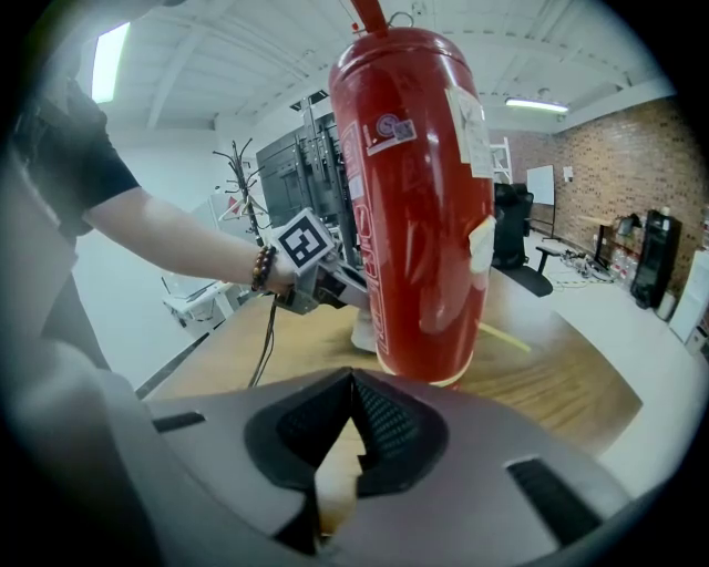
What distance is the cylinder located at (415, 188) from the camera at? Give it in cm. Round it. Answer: 9
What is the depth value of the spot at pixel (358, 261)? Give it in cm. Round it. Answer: 116
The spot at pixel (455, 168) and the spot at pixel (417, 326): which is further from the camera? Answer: spot at pixel (417, 326)
